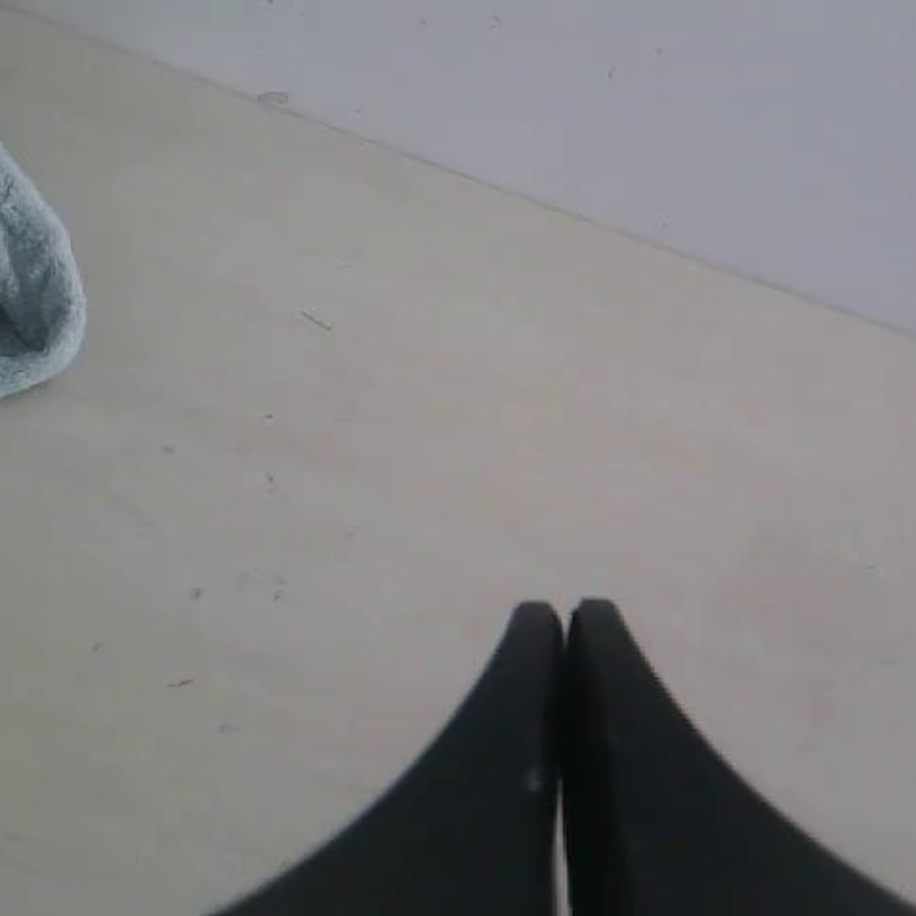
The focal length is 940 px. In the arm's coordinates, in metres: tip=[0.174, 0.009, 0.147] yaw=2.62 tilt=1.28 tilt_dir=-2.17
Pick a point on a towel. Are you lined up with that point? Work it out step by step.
Towel: at (8, 289)
Where the gripper would land if lowered straight down: below the image
Gap right in the image ≈ -0.186 m
Gap up in the image ≈ 0.251 m
Image right, in the arm's axes = (cos(yaw), sin(yaw)) = (cos(2.62), sin(2.62)) = (-0.867, 0.498)
Image up, in the arm's axes = (-sin(yaw), cos(yaw)) = (-0.498, -0.867)
Move = gap right * image right + gap up * image up = -0.186 * (-0.867, 0.498) + 0.251 * (-0.498, -0.867) = (0.036, -0.310) m
Goal = tip + move = (0.174, 0.009) + (0.036, -0.310) = (0.210, -0.301) m
Distance to move = sqrt(0.036^2 + (-0.310)^2) = 0.312 m
Lined up (within 0.02 m)? 0.312 >= 0.02, so no
